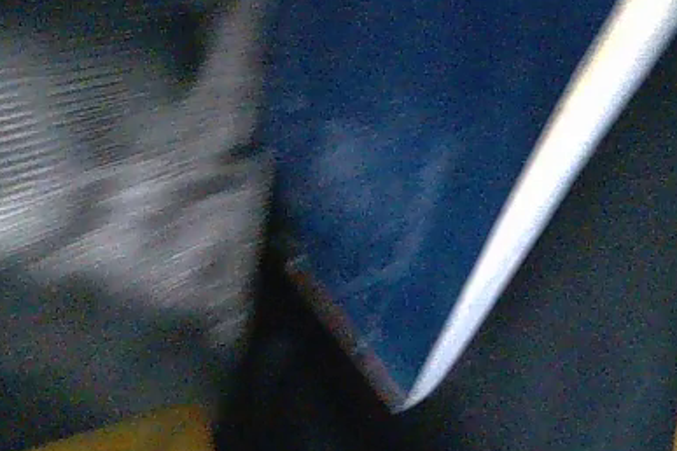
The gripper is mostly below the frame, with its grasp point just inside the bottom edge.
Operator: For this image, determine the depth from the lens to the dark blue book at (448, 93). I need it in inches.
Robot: ~5.1 in.
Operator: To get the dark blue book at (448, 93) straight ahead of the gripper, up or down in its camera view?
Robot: Up.
